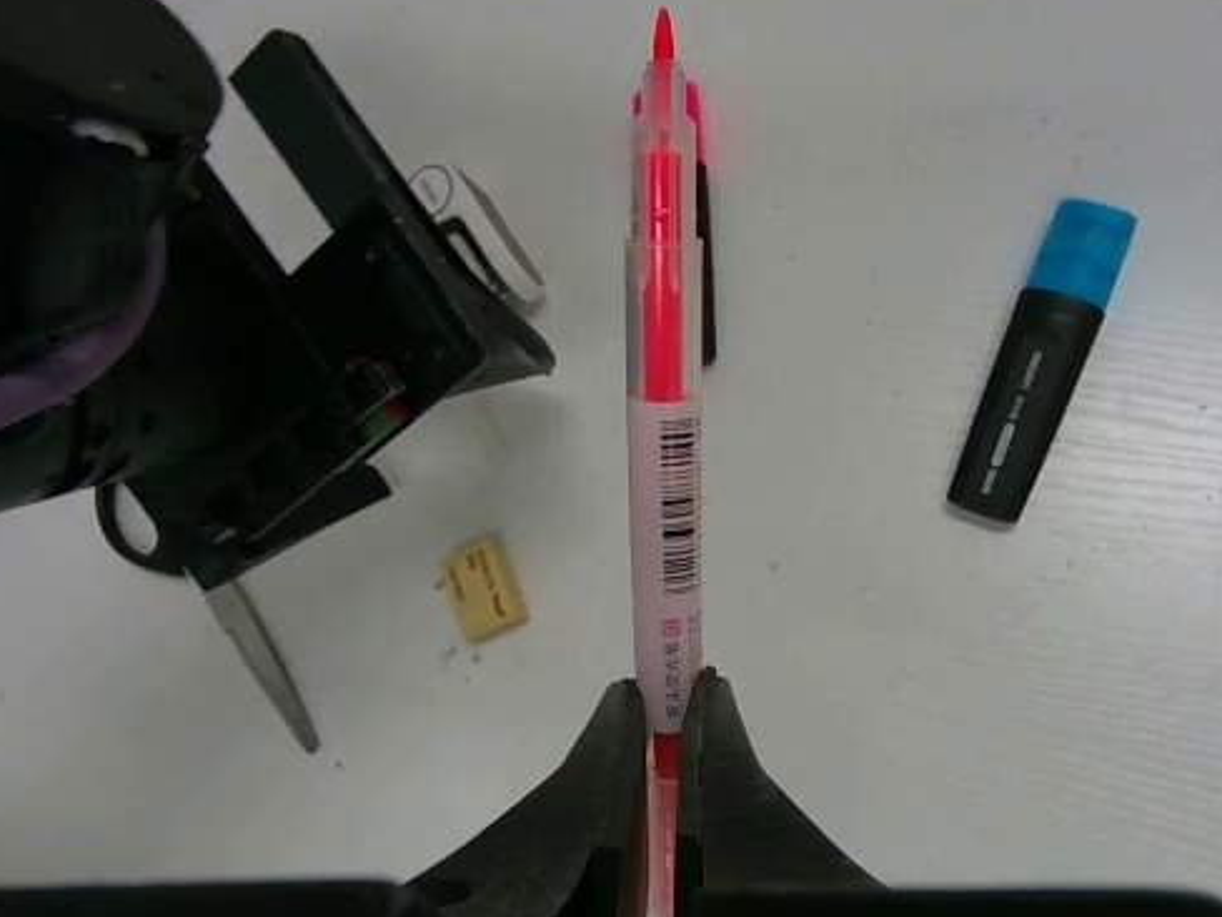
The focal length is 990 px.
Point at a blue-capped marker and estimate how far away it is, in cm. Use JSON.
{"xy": [1065, 296], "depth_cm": 31.2}
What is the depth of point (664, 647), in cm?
13.6
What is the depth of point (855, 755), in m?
0.328
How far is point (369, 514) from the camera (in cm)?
38.7
